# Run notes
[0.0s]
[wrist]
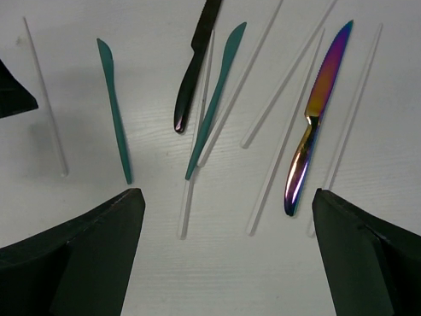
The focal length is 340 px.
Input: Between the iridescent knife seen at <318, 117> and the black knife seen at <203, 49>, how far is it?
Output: 148mm
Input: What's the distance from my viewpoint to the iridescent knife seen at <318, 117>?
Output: 330mm
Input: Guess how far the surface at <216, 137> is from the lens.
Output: 352mm
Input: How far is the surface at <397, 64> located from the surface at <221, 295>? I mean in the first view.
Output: 287mm
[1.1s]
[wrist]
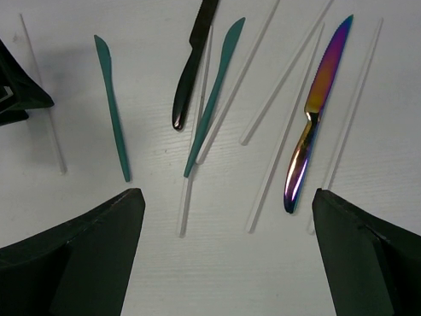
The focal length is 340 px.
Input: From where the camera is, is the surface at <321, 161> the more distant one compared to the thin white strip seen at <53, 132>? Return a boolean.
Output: False
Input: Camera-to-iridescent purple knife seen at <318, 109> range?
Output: 326mm
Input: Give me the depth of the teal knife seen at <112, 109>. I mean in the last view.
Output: 381mm
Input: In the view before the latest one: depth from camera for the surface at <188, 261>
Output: 335mm
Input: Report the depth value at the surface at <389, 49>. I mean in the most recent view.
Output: 325mm
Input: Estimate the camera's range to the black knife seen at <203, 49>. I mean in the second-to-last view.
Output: 374mm
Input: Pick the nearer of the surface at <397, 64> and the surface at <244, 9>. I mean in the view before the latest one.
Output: The surface at <397, 64>
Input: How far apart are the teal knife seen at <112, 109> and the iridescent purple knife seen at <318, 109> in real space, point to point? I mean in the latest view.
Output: 224mm
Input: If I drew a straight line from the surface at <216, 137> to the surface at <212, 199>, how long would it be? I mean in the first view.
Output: 65mm
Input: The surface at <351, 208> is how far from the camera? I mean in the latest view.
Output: 113mm
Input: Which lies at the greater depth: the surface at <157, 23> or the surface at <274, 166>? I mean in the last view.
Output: The surface at <157, 23>
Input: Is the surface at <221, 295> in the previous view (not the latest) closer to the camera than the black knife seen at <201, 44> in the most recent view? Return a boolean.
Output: True
